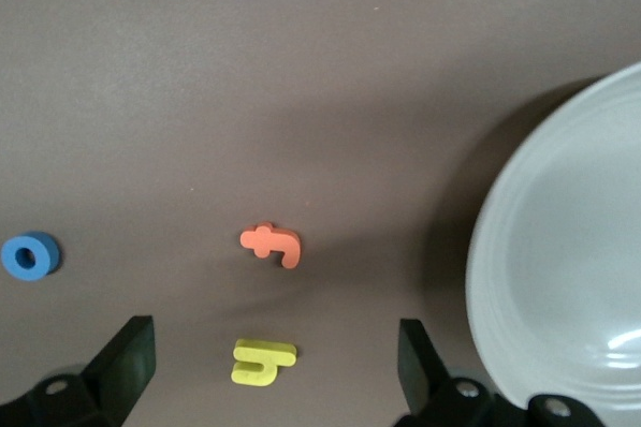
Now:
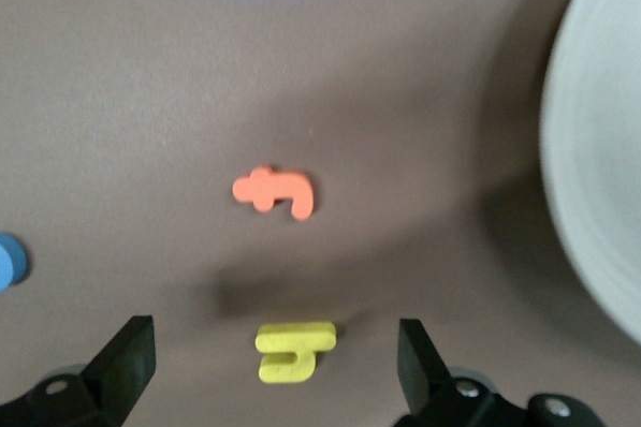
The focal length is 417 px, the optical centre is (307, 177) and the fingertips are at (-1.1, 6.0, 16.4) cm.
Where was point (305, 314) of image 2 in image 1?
[275, 336]
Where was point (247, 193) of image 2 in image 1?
[251, 243]
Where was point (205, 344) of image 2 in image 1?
[193, 347]
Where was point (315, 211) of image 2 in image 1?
[299, 264]
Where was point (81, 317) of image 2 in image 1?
[96, 309]
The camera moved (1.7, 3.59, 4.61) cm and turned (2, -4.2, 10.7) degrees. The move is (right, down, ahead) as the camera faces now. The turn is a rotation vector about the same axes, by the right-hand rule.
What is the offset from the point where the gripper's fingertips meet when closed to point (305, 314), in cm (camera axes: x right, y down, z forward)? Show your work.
In image 1: (275, 336)
Lens distortion: small
Corrected for the turn = (275, 336) rotated by (-2, 4.2, -10.7) degrees = (337, 353)
Disparity in y = 353 - 314 = 39 px
Pixels from centre = 353 - 177 = 176 px
Depth = (focal length * move down - pixels from centre * move ahead) / disparity = (417 * 3.59 - 176 * 4.61) / 39 = (1497.03 - 811.36) / 39 = 685.67 / 39 = 17.6 cm
Right of the camera = (x - centre x) * depth / focal length = (305 - 307) * 17.6 / 417 = -0.1 cm
Down from the camera = (y - centre y) * depth / focal length = (314 - 177) * 17.6 / 417 = 5.8 cm
Offset = (right, down, depth) - fingertips = (-0.1, 5.8, 17.6) - (-1.1, 6.0, 16.4) = (1.0, -0.2, 1.2) cm
Would closing now pinch that exact spot? maybe
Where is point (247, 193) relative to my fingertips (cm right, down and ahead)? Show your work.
In image 1: (251, 243)
Lens distortion: small
Corrected for the turn = (251, 243) rotated by (-2, 4.2, -10.7) degrees = (296, 264)
Disparity in y = 264 - 193 = 71 px
Pixels from centre = 264 - 177 = 87 px
Depth = (focal length * move down - pixels from centre * move ahead) / disparity = (417 * 3.59 - 87 * 4.61) / 71 = (1497.03 - 401.07) / 71 = 1095.96 / 71 = 15.4 cm
Right of the camera = (x - centre x) * depth / focal length = (247 - 307) * 15.4 / 417 = -2.2 cm
Down from the camera = (y - centre y) * depth / focal length = (193 - 177) * 15.4 / 417 = 0.6 cm
Offset = (right, down, depth) - fingertips = (-2.2, 0.6, 15.4) - (-1.1, 6.0, 16.4) = (-1.1, -5.4, -1.0) cm
Would closing now pinch that exact spot? no
